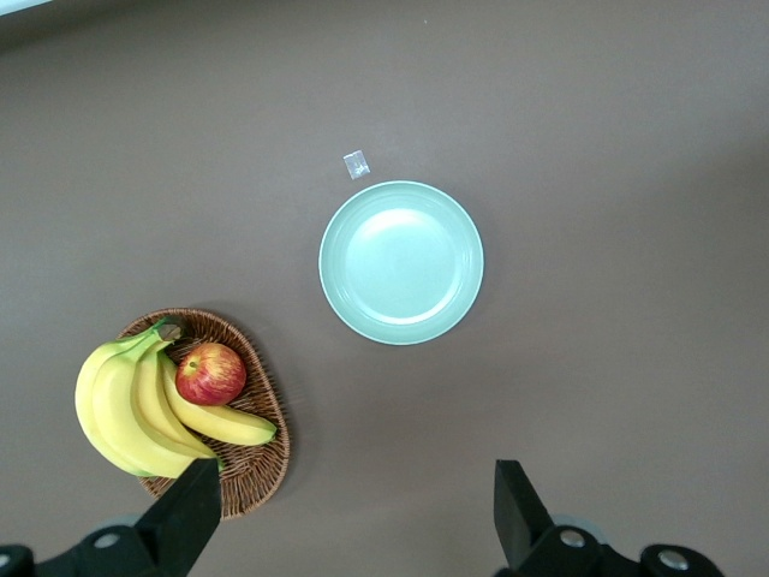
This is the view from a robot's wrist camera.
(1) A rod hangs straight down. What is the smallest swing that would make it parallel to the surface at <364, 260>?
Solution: about 88°
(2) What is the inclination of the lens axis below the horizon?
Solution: about 84°
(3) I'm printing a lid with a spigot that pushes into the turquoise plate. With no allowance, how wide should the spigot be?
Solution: about 18.6 cm
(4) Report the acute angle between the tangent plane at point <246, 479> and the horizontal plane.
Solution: about 23°
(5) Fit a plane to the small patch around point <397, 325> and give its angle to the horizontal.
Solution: about 29°
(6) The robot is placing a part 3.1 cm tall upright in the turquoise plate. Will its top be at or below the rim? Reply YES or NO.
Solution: NO
